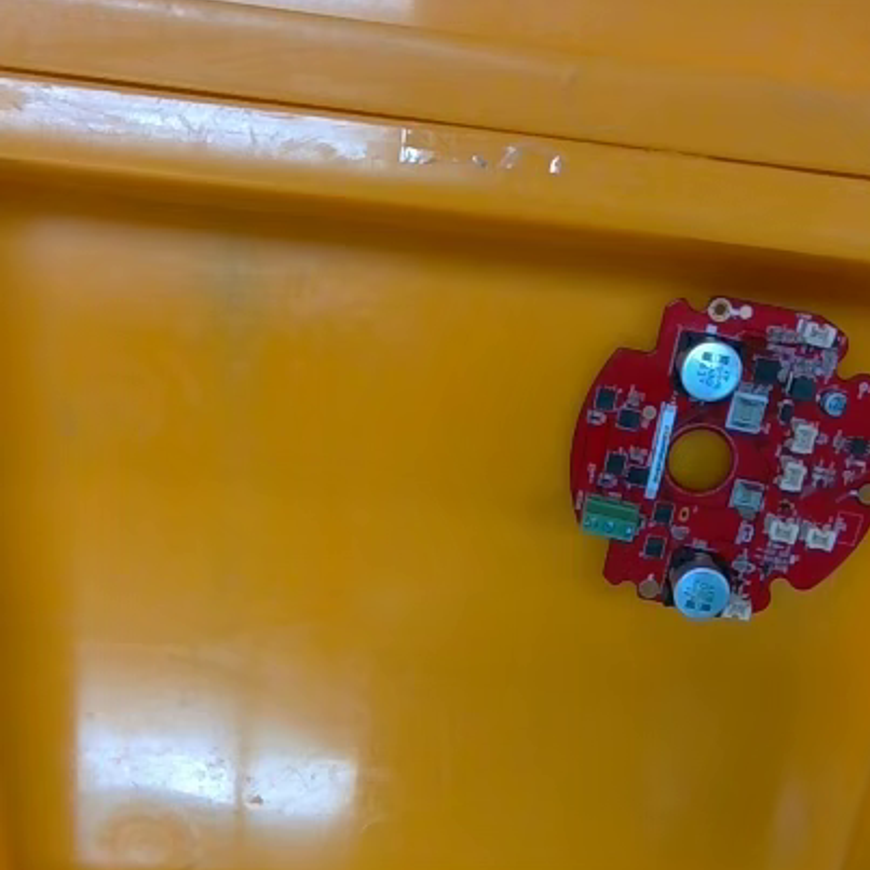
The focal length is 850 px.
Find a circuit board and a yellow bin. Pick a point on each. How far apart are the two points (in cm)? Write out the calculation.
Circuit board: pixel (808, 467), depth ≈ 24.3 cm
Yellow bin: pixel (307, 294), depth ≈ 23.2 cm
Offset across the image ≈ 14.9 cm
Depth offset = 24.3 − 23.2 = 1.1 cm
Total distance = √(offset across the image² + depth offset²) = √(14.9² + 1.1²) = 14.9 cm
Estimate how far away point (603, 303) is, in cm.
23.7
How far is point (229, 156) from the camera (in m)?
0.162
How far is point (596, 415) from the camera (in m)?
0.245
